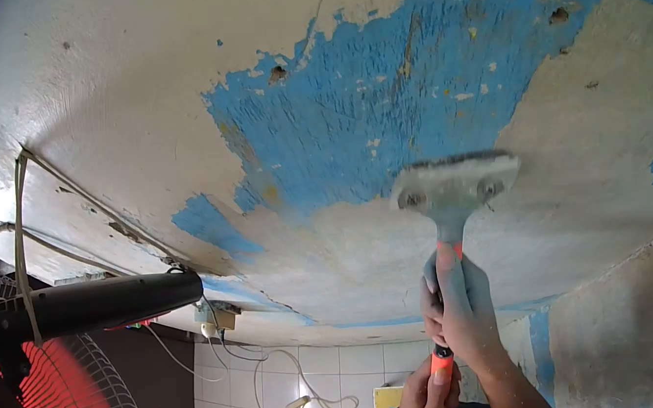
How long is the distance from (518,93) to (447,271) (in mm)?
145

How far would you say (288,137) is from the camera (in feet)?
0.673

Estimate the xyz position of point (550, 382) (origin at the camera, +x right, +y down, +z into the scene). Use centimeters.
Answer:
(79.5, 63.8, 72.2)

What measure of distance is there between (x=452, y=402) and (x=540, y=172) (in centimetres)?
29.3

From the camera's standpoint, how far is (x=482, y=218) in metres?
0.296

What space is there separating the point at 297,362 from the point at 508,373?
1984 mm

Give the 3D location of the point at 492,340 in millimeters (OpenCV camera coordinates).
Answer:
(142, 118, 215)

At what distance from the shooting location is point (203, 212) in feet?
0.965

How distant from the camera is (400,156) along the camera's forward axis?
21.8 centimetres

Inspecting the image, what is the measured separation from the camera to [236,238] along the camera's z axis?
35.0cm

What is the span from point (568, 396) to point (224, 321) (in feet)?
3.494

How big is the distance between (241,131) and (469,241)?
296 mm

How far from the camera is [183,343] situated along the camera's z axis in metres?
2.113

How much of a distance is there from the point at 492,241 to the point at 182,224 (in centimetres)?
38.0

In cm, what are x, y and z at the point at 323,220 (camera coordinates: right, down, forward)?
(-0.3, 1.7, 30.8)

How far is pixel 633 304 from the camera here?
35.3cm

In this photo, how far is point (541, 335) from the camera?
0.860m

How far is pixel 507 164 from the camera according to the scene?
7.72 inches
